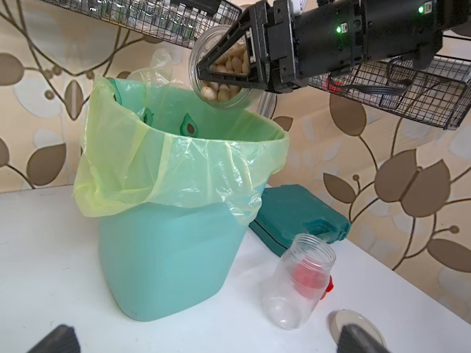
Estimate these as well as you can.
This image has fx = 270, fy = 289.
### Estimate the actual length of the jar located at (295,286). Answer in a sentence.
I'd put the jar located at (295,286) at 5.5 in.

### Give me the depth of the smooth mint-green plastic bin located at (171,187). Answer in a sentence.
Its depth is about 9.5 in.

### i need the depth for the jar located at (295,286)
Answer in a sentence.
That's 15.1 in.

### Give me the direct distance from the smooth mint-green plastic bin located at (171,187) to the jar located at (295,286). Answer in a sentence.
It comes to 9.9 in.

